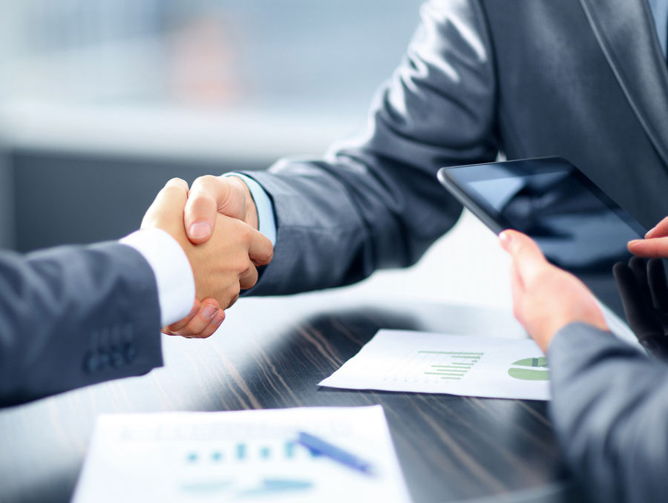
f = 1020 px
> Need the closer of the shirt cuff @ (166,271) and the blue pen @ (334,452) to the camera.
The blue pen.
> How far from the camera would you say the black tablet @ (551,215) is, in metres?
0.894 m.
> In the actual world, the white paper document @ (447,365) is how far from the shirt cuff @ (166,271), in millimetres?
266 mm.
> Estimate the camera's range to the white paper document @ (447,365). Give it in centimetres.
92.1 cm.
